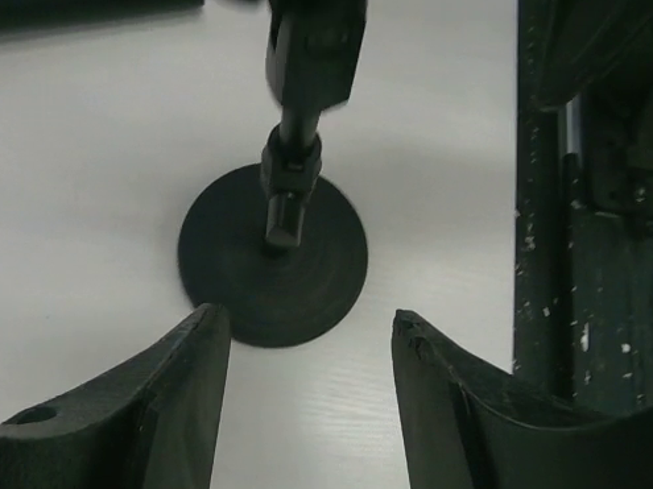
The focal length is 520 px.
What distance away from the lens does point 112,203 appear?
314mm

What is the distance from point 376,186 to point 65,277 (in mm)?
199

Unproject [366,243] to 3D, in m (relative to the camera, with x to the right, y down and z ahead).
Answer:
(0.024, -0.001, 0.319)

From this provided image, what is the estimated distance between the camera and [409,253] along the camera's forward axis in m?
0.333

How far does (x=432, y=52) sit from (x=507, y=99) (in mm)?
64

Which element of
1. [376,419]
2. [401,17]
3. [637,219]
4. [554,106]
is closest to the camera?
[554,106]

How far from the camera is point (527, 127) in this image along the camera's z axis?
379mm

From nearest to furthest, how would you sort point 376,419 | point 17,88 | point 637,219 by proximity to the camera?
point 376,419, point 17,88, point 637,219

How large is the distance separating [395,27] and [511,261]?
18.8 centimetres

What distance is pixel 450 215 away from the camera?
1.130ft

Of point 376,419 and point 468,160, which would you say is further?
point 468,160

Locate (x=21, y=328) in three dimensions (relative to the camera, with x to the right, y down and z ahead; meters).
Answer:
(-0.172, 0.048, 0.287)

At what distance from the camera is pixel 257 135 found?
340 mm

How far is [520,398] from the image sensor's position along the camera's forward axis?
3.23 inches

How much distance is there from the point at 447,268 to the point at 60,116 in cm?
26.4

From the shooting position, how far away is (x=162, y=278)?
12.05 inches

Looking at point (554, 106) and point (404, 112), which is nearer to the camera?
point (554, 106)

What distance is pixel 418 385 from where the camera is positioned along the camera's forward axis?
111 millimetres

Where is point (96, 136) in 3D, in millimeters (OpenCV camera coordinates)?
(-145, -68, 324)

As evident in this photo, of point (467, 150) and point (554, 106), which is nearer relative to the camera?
point (554, 106)

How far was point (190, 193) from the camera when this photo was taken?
0.323 metres

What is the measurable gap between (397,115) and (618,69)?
0.501 ft
